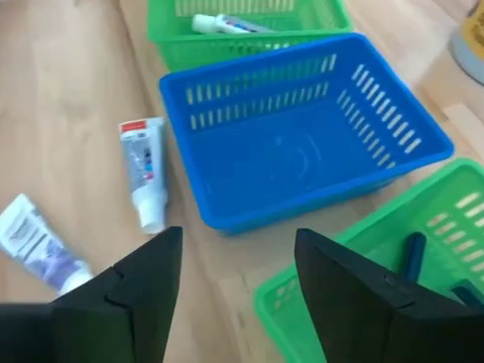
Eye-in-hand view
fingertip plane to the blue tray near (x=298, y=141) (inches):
6.2
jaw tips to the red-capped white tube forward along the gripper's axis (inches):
4.8
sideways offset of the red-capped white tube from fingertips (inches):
left 2.4
